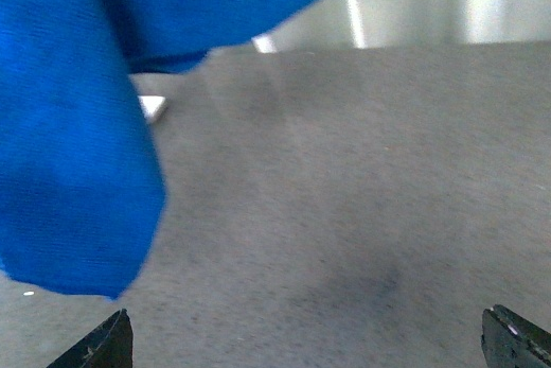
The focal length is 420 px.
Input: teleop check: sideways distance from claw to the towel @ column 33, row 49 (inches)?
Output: Approximately 4.5 in left.
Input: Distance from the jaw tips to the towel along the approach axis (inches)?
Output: Looks like 5.1 in.
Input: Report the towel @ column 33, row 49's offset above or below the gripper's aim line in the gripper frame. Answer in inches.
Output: It's 1.7 in up.
